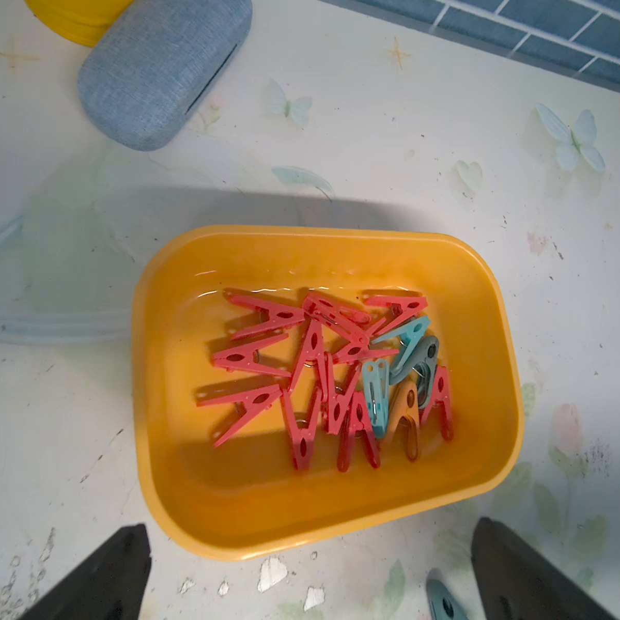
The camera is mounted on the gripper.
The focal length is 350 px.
Where does the red clothespin at (239, 358) sit laterally compared with the fingertips (inches)?
2 in to the left.
Should the hand be moved left or right to match up with the red peg at (284, 317)?
Left.
What advance is still needed to bring the fingertips level with the red clothespin at (239, 358) (inches)?
6 in.
Moving forward 1.9 in along where it's aimed, does the hand stay short of the shallow yellow-orange plastic tray at (233, 502)?
Yes.
How far left or right should I steer the arm to line up with the shallow yellow-orange plastic tray at (233, 502) (inches)?
2 in to the left.
